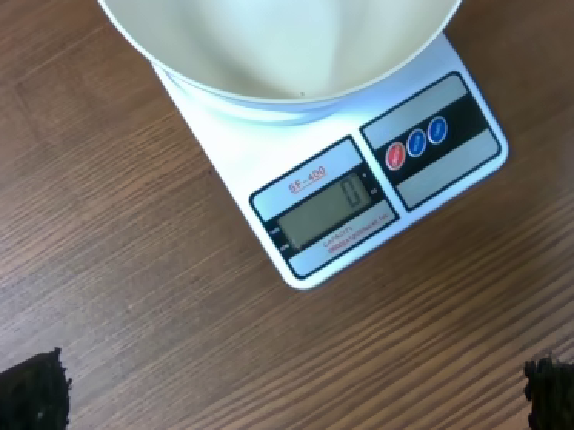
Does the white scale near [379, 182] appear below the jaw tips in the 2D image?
No.
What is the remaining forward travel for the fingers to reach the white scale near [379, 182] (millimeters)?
Around 190 mm to go.
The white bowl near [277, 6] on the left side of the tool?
Yes
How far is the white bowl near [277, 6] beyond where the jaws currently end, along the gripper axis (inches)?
8.5 in.
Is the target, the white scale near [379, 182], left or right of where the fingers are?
It's right for the white scale near [379, 182].
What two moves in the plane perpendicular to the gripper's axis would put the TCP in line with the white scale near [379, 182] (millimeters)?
It's 39 mm to the right and 40 mm down.
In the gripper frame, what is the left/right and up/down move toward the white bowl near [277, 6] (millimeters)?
The sideways and vertical offset from the gripper's axis to the white bowl near [277, 6] is 17 mm to the left and 51 mm up.
